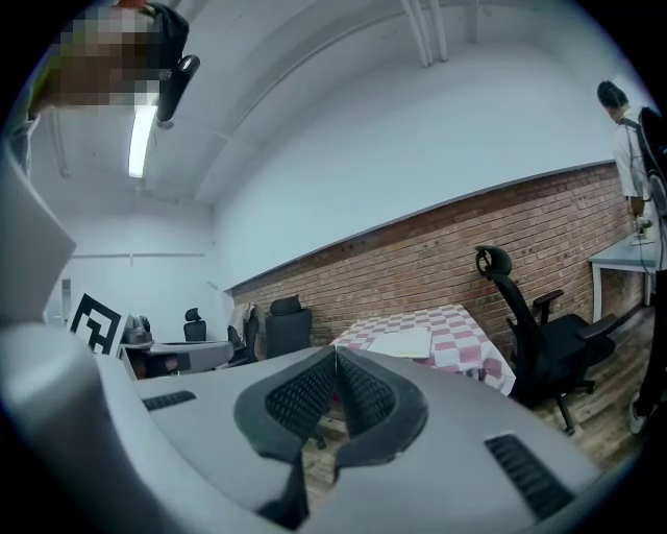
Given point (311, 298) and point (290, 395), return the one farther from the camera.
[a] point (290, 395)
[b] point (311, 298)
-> b
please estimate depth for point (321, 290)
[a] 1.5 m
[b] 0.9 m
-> a
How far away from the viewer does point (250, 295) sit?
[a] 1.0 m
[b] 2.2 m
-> b
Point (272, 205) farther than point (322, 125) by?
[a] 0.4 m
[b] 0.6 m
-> a
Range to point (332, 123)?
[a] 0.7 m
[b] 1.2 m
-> b
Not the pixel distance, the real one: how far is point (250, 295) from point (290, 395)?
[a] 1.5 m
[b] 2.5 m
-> b
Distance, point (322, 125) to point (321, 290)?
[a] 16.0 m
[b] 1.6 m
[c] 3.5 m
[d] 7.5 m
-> b
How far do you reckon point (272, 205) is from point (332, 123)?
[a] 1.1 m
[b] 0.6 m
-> a
